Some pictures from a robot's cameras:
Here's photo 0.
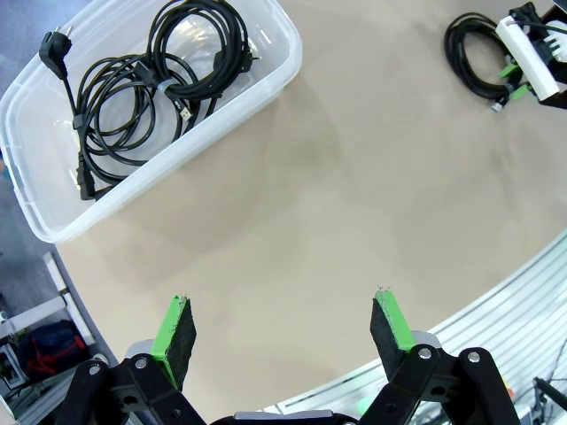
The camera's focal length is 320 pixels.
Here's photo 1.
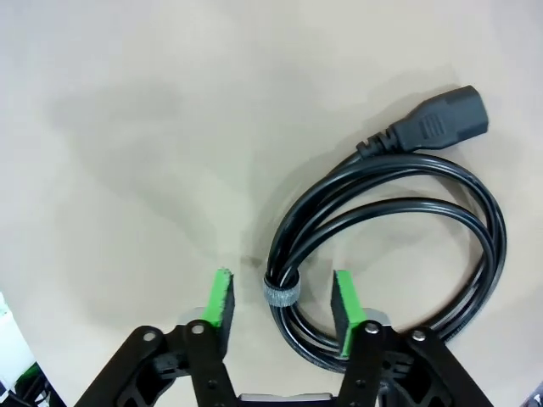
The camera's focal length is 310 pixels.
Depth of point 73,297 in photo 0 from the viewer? 1.302 m.
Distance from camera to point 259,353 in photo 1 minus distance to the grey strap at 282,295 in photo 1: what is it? 0.052 m.
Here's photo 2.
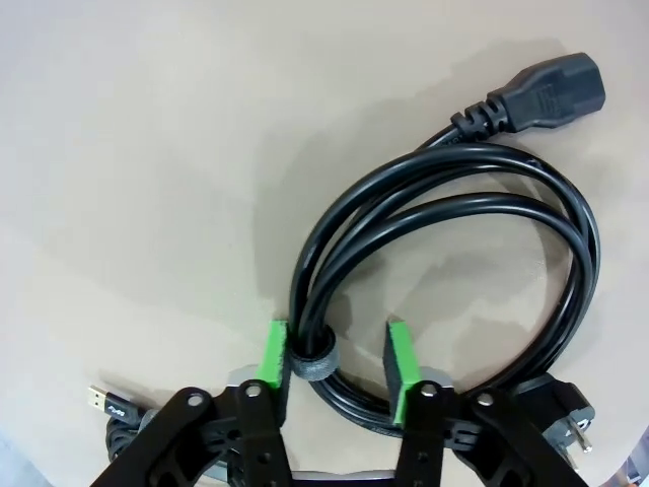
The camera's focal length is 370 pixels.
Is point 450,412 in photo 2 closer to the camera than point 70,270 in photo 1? Yep.
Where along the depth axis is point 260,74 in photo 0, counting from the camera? 0.357 m.
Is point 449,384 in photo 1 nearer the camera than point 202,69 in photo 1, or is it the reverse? Point 449,384 in photo 1.
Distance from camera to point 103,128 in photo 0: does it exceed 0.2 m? Yep.
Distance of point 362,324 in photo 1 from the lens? 0.105 m.
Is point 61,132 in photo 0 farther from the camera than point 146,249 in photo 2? Yep.
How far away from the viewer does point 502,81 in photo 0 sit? 0.349 m.
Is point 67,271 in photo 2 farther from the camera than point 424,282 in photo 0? Nope.
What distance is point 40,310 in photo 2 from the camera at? 0.161 m.
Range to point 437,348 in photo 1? 0.086 m.
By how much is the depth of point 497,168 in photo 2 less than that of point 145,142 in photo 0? 0.252 m.
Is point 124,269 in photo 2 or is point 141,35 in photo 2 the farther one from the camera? Point 124,269 in photo 2.
